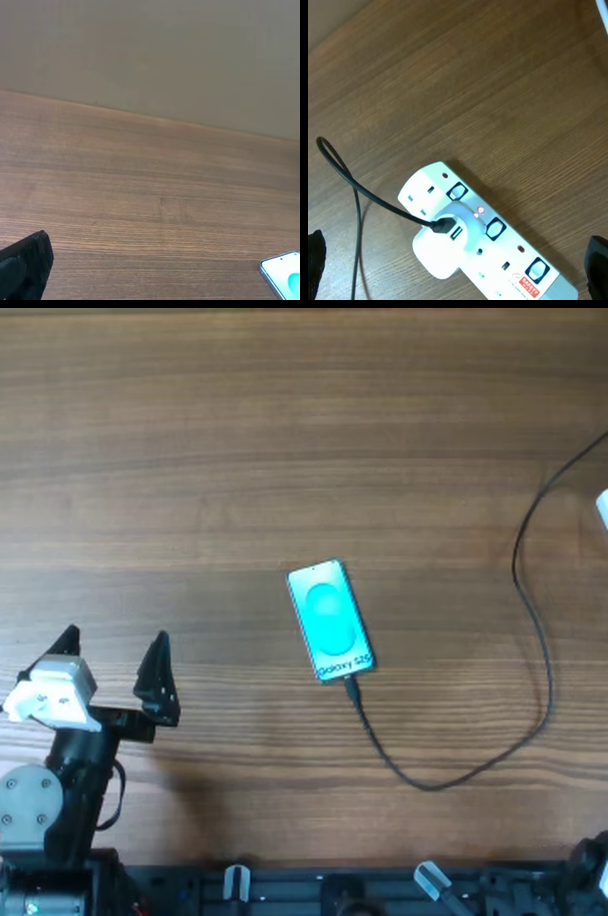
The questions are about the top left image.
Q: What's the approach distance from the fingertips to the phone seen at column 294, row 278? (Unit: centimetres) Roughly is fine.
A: I'd say 15 centimetres.
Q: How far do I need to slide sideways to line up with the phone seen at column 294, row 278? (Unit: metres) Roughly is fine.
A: My estimate is 0.13 metres to the right.
